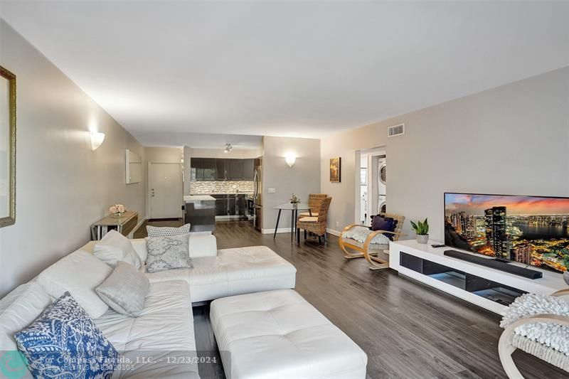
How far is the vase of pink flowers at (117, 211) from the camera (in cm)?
441.8
